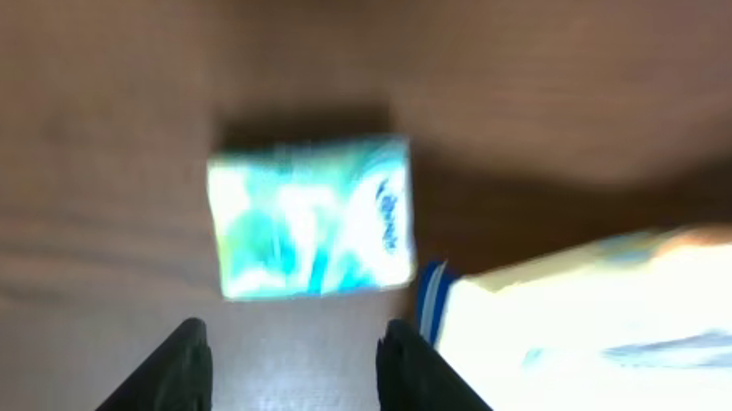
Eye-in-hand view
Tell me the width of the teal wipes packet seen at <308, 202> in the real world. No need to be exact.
Roughly 3 inches
